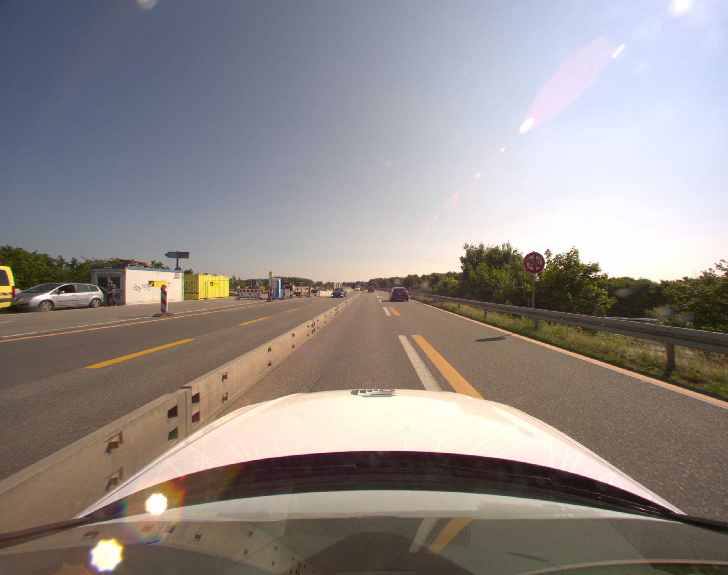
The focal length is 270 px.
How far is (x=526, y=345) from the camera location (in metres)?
6.92

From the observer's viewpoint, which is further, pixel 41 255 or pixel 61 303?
pixel 41 255

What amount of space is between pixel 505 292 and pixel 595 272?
4917 mm

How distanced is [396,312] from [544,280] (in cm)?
824

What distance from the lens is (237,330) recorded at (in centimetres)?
997

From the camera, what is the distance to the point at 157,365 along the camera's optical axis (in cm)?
547

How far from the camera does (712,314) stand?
9200mm

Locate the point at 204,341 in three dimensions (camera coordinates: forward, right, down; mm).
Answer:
(8030, -4853, 1609)

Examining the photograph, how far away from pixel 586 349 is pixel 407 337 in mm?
4339

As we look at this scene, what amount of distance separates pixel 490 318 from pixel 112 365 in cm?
1244

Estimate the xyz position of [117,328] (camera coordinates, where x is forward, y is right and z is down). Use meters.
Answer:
(9.57, -8.83, 1.49)

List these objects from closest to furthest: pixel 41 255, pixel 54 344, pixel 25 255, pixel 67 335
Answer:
pixel 54 344
pixel 67 335
pixel 25 255
pixel 41 255

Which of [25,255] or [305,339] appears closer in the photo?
[305,339]

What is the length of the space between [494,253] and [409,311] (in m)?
15.0

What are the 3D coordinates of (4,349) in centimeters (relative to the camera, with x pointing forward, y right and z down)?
(641, -857, 147)

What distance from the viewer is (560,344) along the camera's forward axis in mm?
7025

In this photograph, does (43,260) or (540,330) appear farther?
(43,260)

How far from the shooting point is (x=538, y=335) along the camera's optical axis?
806 centimetres

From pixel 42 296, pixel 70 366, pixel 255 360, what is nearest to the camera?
pixel 255 360

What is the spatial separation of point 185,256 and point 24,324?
78.1 ft

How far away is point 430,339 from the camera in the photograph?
795cm

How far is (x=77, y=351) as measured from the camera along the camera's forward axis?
648 cm

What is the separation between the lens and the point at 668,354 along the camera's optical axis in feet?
16.5
